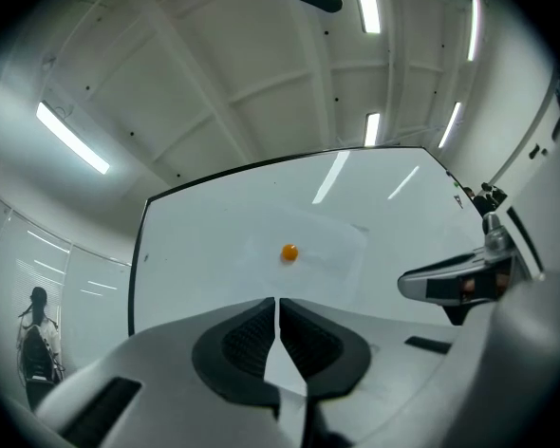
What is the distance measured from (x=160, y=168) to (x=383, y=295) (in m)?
3.265

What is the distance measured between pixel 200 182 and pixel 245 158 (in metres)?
2.524

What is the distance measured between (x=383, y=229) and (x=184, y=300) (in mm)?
428

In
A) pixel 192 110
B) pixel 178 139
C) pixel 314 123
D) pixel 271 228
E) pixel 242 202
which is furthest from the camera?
pixel 314 123

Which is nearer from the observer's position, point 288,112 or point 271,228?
point 271,228

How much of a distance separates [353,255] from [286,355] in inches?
8.00

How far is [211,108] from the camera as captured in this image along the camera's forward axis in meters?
1.682

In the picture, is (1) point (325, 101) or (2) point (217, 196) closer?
(2) point (217, 196)

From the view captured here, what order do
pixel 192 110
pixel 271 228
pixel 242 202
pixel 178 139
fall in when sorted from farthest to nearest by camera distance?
pixel 178 139
pixel 192 110
pixel 242 202
pixel 271 228

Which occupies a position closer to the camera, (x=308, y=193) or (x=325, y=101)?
(x=308, y=193)

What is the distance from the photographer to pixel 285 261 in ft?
0.828

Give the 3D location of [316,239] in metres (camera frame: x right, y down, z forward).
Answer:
(0.071, 0.030, 0.271)

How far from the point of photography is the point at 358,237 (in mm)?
266

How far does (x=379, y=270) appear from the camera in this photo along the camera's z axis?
0.742 ft

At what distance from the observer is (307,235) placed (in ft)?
0.909

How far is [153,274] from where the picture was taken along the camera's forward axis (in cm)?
24.7

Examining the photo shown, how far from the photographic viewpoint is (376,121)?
1535 millimetres

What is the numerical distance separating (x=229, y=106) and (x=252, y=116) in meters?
0.430

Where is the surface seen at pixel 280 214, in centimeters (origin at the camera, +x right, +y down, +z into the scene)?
(0.1, -2.2, 31.1)

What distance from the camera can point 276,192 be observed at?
0.346 meters

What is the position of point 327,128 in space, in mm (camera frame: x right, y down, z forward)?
(921, -1832, 2395)

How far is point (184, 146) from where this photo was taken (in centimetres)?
205.9

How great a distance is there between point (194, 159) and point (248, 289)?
294.6 cm
